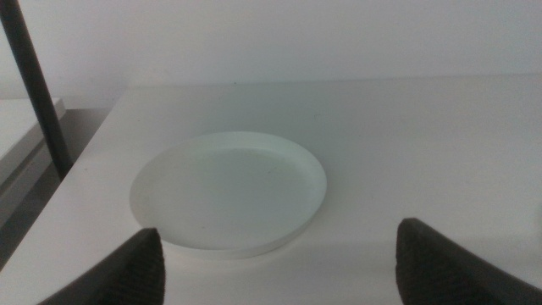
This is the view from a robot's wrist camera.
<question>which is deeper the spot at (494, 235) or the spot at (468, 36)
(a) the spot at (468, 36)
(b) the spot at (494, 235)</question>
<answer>(a) the spot at (468, 36)</answer>
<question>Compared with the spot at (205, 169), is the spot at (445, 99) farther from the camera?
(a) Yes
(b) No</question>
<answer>(a) Yes</answer>
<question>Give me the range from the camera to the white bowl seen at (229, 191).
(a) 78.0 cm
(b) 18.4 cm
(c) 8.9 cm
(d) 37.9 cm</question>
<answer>(d) 37.9 cm</answer>
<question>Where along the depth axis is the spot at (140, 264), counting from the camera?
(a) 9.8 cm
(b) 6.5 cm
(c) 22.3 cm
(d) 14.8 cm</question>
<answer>(a) 9.8 cm</answer>
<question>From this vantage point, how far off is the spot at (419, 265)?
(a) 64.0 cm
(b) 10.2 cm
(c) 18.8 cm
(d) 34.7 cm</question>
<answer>(b) 10.2 cm</answer>
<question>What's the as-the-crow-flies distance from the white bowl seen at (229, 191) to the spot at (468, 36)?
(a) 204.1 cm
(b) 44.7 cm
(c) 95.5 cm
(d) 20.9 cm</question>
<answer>(b) 44.7 cm</answer>
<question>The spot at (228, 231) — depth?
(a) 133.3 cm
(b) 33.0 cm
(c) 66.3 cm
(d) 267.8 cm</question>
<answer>(b) 33.0 cm</answer>
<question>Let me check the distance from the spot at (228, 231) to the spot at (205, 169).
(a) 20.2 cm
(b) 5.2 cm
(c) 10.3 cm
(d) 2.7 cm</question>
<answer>(c) 10.3 cm</answer>
